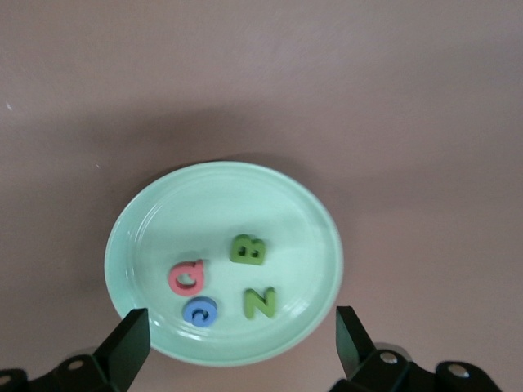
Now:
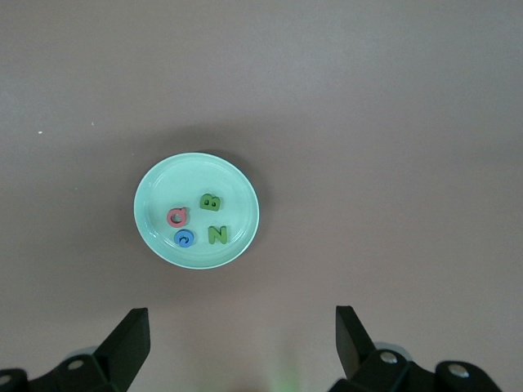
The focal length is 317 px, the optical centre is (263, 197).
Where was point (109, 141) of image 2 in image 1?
[47, 143]
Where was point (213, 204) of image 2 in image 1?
[254, 253]
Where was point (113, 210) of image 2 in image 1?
[66, 270]
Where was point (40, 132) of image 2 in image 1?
out of view
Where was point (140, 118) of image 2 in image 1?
[107, 95]
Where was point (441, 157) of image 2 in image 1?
out of view
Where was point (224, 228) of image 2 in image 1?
[271, 291]
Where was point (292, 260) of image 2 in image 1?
[379, 330]
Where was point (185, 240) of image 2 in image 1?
[203, 315]
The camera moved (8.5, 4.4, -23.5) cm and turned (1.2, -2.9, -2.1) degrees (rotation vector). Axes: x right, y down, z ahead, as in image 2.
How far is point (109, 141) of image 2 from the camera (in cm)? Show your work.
Same point in image 1: (47, 143)
Lens distortion: small
With the camera's turn undone = (47, 143) rotated by (-1.2, 2.9, 2.1) degrees = (72, 144)
Shift in x = 72 - 109 = -37 px
Pixels from centre = 72 - 263 = -191 px
Depth = (focal length * move right - pixels from centre * move ahead) / shift = (317 * 8.5 - (-191) * (-23.5)) / (-37) = (2694.5 - 4488.5) / (-37) = -1794 / (-37) = 48.5 cm
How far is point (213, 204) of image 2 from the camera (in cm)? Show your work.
Same point in image 1: (254, 253)
Lens distortion: small
With the camera's turn undone = (254, 253) rotated by (-1.2, 2.9, 2.1) degrees = (268, 260)
Shift in y = 260 - 204 = 56 px
Pixels from centre = 260 - 197 = 63 px
Depth = (focal length * move down - pixels from centre * move ahead) / shift = (317 * 4.4 - 63 * (-23.5)) / 56 = (1394.8 - (-1480.5)) / 56 = 2875.3 / 56 = 51.3 cm
